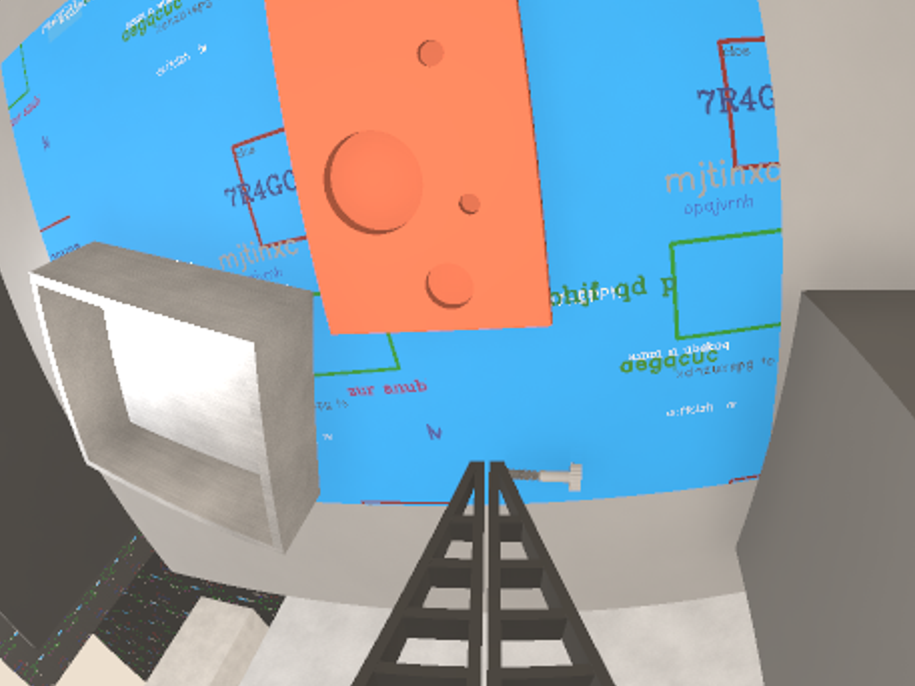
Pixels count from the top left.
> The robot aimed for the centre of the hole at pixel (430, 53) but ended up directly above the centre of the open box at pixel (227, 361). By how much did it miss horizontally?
23 centimetres
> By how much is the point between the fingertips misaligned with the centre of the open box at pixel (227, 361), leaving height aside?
20 centimetres
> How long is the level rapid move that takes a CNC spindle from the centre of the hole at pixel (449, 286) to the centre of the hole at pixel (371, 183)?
5 centimetres
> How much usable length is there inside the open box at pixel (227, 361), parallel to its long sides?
15 centimetres
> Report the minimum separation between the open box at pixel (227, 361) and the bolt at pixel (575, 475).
10 centimetres
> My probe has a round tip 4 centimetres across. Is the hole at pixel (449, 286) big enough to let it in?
no
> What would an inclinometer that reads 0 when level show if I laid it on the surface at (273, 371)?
90 deg
